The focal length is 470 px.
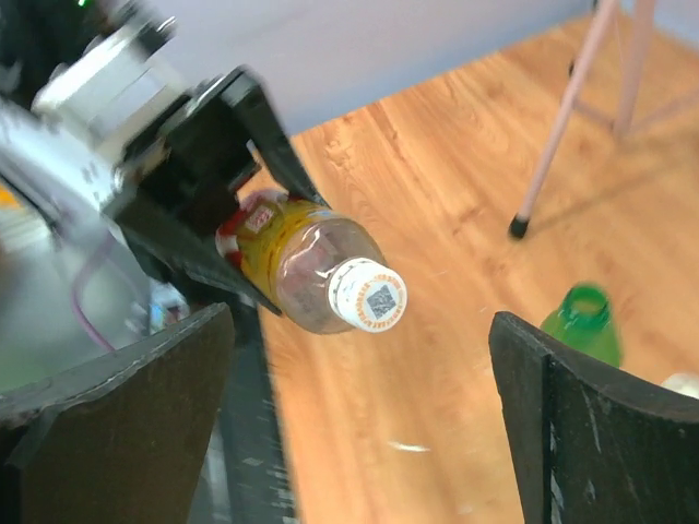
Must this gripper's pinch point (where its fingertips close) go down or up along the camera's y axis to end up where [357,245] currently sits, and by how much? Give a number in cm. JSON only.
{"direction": "up", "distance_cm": 2.6}

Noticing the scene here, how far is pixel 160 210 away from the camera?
10.21 inches

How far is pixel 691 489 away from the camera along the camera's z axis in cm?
5.2

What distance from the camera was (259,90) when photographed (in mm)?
261

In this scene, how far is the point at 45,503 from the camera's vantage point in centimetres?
7.1

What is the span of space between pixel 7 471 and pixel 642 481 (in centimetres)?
8.4

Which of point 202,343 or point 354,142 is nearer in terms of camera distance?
point 202,343

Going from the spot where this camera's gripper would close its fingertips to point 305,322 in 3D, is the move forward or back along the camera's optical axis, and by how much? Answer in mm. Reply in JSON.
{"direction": "forward", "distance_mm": 95}

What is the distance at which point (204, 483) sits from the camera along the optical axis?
0.458 m

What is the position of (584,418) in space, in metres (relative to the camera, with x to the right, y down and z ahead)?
(0.040, 0.027, 0.077)

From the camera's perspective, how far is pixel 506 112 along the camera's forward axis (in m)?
0.678

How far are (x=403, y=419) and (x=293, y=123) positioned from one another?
1.807 ft

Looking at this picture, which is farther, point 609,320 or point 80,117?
point 609,320

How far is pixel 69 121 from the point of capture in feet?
0.662

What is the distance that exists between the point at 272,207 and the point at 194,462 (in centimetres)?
18.3

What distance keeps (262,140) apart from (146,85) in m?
0.079

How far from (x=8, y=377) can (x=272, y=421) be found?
1.278 feet

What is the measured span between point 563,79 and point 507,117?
11.6 cm

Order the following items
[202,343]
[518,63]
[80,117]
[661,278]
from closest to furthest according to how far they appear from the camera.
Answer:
1. [202,343]
2. [80,117]
3. [661,278]
4. [518,63]

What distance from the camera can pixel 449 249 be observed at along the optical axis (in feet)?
1.807

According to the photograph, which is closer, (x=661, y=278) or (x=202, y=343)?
(x=202, y=343)

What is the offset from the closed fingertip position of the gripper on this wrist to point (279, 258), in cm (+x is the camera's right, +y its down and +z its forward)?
(-3.9, -1.9, 9.4)

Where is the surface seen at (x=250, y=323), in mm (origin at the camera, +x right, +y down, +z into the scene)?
(-117, 73, 566)

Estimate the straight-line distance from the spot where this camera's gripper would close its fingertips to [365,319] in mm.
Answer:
58

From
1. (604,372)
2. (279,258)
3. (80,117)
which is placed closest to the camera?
(604,372)

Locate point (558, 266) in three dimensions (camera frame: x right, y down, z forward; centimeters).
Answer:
(22.6, 0.5, 49.2)

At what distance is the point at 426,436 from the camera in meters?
0.425
